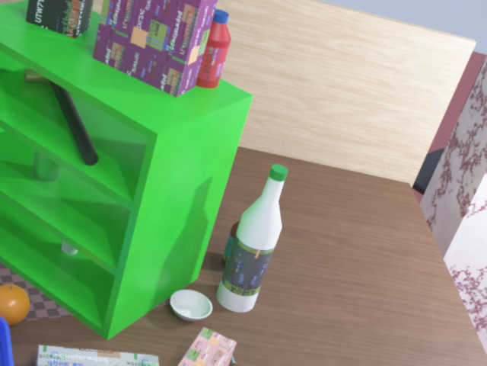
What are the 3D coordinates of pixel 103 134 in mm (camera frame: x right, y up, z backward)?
(-245, 84, -1389)

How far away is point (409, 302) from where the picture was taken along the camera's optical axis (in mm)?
1706

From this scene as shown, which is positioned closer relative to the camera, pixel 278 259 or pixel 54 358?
pixel 54 358

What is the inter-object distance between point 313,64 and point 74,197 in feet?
2.638

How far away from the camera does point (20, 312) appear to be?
130.3cm

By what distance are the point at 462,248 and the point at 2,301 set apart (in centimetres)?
133.5

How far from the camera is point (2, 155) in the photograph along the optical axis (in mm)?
1491

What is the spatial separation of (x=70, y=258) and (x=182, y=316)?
0.800 feet

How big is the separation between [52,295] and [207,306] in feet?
0.927

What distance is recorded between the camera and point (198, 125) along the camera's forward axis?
49.54 inches

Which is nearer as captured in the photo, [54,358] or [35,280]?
[54,358]

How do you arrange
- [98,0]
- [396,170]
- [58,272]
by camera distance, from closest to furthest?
[58,272] < [98,0] < [396,170]

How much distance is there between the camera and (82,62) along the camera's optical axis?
4.273ft

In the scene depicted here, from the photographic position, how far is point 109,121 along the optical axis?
1.435 meters

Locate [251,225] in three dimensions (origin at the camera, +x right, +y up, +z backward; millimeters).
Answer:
(14, -76, -1432)

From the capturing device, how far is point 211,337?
130.9cm

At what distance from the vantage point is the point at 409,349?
1567mm
